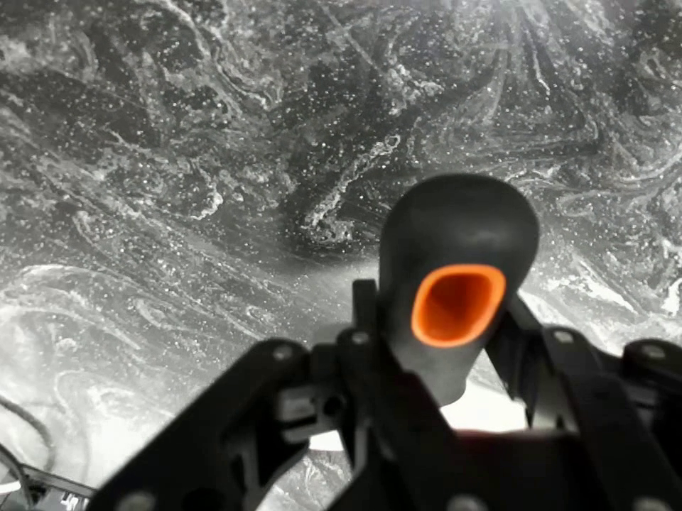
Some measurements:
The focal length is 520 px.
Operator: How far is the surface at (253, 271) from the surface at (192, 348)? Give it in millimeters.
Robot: 104 mm
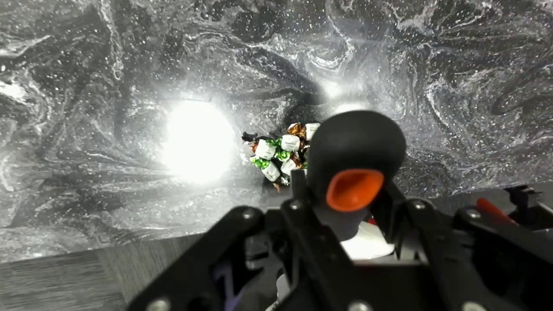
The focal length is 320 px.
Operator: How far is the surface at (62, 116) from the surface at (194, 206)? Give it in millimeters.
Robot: 184 mm
